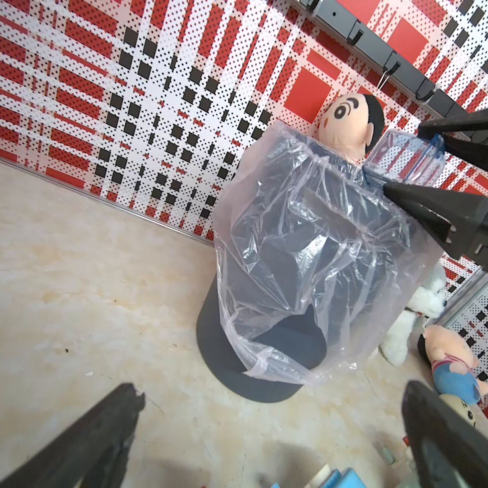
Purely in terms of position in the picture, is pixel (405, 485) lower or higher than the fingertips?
lower
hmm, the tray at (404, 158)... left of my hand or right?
right
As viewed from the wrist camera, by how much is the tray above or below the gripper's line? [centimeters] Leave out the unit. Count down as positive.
-4.1
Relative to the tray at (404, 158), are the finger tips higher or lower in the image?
lower
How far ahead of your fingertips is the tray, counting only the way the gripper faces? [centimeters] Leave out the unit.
18.1
